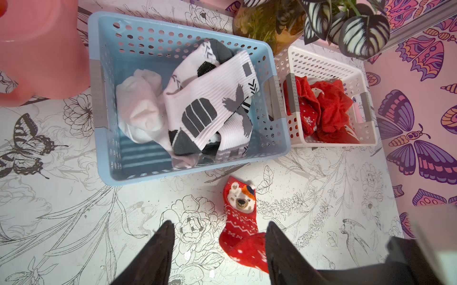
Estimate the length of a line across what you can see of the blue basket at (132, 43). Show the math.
Physical span ~ 29.5 cm
Edges: (92, 100), (278, 81)
Apparent span = sqrt((278 - 92)**2 + (100 - 81)**2) = 187 px
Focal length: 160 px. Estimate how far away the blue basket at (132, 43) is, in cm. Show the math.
Depth = focal length * physical span / apparent span = 160 * 29.5 / 187 = 25.2 cm
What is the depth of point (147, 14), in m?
0.32
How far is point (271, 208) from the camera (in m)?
0.36
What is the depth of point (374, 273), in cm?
13.8
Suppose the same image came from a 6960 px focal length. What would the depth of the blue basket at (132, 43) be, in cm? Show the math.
Depth = focal length * physical span / apparent span = 6960 * 29.5 / 187 = 1098.0 cm
